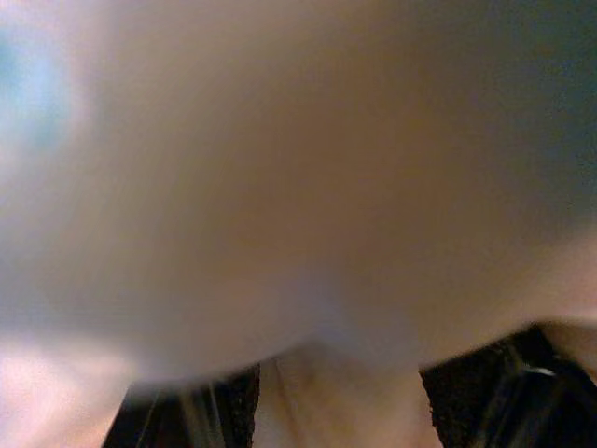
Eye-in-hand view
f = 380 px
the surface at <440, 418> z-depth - 7.4 cm
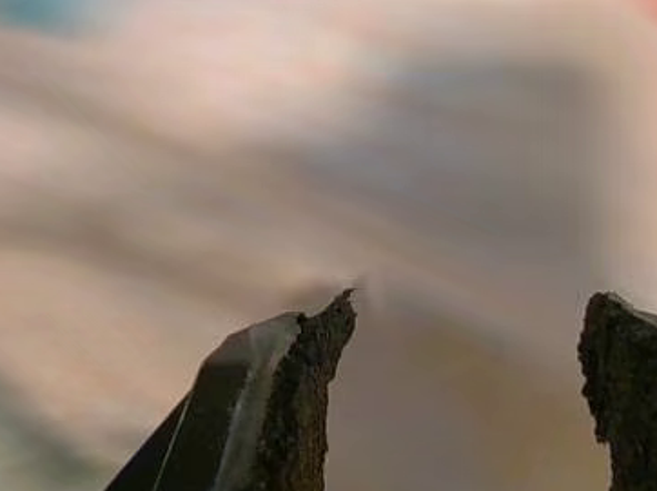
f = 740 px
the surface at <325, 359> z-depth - 10.0 cm
